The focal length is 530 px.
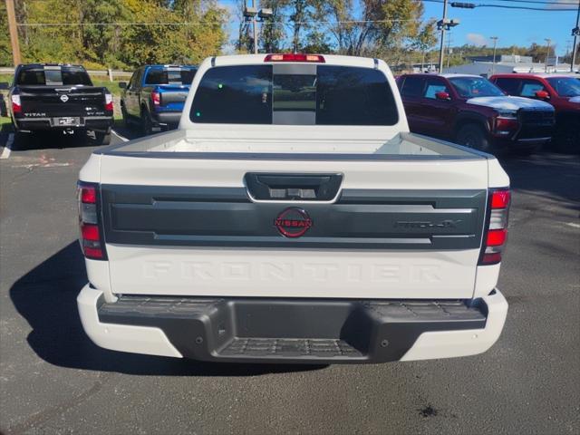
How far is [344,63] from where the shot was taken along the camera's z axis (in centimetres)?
438

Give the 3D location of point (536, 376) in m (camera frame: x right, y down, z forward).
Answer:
(1.63, 1.05, 3.52)

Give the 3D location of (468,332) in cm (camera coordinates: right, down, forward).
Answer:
(87, 56, 258)

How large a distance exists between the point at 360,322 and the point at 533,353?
1.92 meters

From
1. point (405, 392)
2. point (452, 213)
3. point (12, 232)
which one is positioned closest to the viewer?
point (452, 213)

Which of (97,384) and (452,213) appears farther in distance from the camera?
(97,384)

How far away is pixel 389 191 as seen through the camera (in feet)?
8.21

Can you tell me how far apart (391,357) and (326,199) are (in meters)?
0.84

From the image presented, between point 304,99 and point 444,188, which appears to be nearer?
point 444,188

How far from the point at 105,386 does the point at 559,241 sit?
565 cm

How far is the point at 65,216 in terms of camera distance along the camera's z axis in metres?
7.35

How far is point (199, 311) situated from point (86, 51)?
53985 mm

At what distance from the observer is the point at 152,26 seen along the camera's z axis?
4128cm

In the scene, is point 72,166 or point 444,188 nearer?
point 444,188

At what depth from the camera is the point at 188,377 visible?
3488 millimetres

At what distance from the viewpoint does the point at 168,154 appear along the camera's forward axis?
259 centimetres

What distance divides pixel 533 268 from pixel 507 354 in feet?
7.04

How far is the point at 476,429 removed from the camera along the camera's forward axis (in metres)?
2.98

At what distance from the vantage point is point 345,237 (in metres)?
2.55

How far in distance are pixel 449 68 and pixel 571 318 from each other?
69791mm

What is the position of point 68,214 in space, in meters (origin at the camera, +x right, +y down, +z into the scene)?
(-3.10, -0.04, 7.44)

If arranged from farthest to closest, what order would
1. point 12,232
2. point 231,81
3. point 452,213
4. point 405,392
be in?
point 12,232, point 231,81, point 405,392, point 452,213

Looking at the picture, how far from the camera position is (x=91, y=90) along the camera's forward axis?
12.4 metres
